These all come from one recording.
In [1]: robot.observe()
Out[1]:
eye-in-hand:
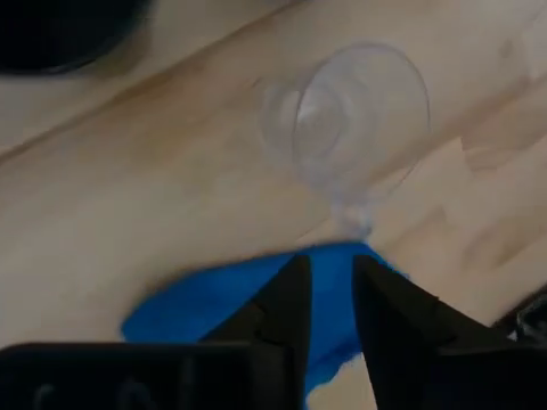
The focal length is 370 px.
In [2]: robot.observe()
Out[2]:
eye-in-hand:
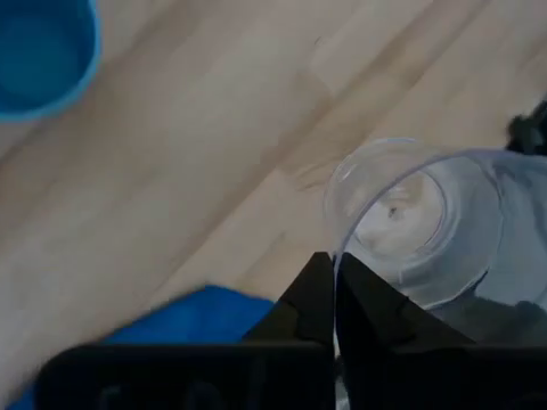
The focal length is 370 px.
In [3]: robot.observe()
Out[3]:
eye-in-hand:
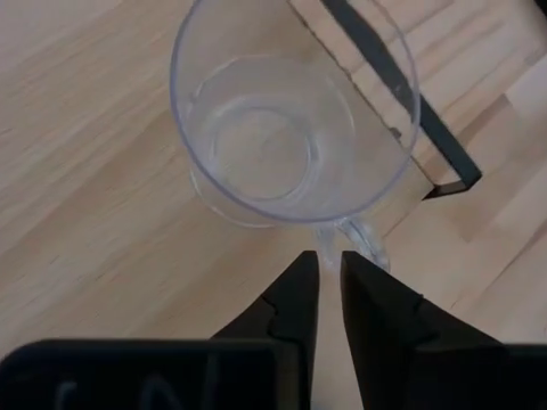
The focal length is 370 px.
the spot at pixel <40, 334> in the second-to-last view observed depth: 10.9 in
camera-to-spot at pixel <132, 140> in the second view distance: 10.9 in
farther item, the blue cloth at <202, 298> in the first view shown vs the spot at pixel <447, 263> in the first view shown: The spot at pixel <447, 263> in the first view shown
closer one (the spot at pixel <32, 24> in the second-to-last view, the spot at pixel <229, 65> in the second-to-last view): The spot at pixel <32, 24> in the second-to-last view
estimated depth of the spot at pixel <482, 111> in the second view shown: 16.5 in
